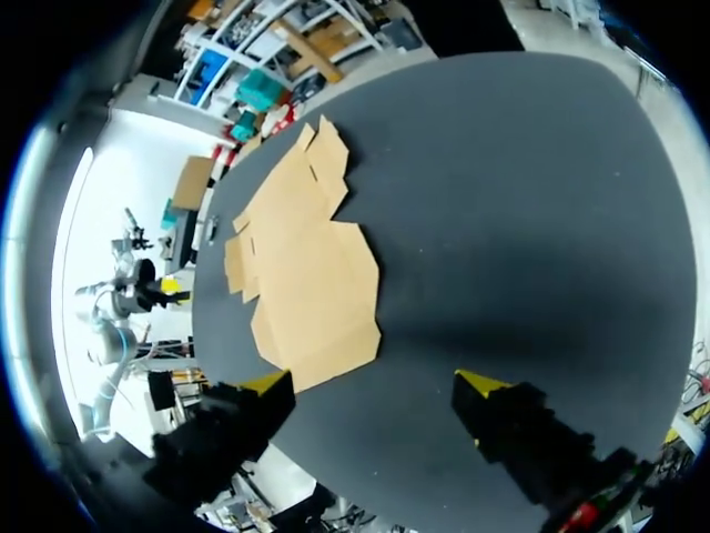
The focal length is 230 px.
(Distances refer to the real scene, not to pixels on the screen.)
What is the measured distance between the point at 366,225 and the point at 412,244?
0.064 metres

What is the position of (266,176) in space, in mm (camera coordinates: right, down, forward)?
(-228, -239, 430)

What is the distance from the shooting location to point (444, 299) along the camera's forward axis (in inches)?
8.06

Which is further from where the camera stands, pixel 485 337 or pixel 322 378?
pixel 322 378

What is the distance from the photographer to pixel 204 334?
1.893ft

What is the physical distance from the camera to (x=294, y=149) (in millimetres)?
368

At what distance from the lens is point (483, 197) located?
0.190m

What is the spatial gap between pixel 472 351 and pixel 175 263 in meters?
1.635

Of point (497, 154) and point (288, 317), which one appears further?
point (288, 317)

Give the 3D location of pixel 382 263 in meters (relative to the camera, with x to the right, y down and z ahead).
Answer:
(0.011, -0.023, 0.246)

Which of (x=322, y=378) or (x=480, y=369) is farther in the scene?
(x=322, y=378)

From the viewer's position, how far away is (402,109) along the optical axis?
251 millimetres

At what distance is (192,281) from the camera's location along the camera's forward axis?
2158 millimetres

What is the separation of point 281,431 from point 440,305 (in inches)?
13.64

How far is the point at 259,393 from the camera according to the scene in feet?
0.254

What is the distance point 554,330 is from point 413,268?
146 mm

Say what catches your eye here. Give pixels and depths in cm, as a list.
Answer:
- brown sheet (305, 279): 30.8 cm

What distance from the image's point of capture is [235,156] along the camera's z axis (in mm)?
2735
